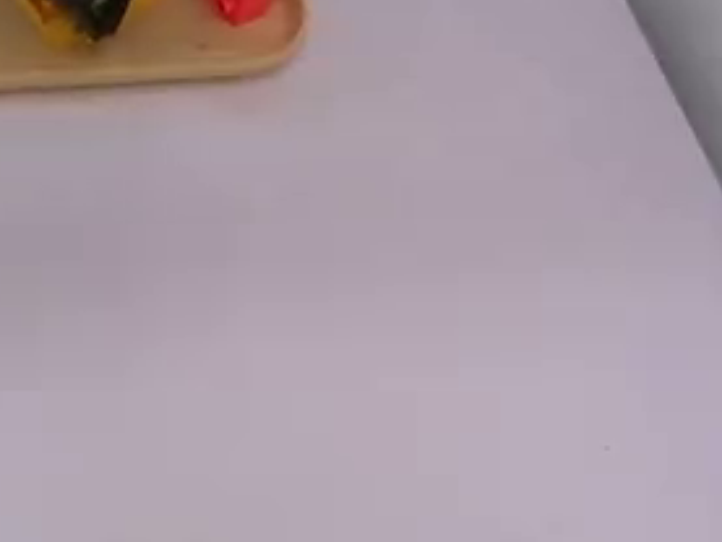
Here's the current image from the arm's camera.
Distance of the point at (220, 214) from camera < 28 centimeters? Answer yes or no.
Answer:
no
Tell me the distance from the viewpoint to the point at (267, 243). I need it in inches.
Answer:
16.0
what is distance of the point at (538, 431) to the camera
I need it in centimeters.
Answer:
40.2
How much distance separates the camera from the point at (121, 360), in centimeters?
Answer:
36.2
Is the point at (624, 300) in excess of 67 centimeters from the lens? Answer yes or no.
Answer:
no
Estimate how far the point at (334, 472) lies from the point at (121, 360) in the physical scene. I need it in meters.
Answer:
0.087
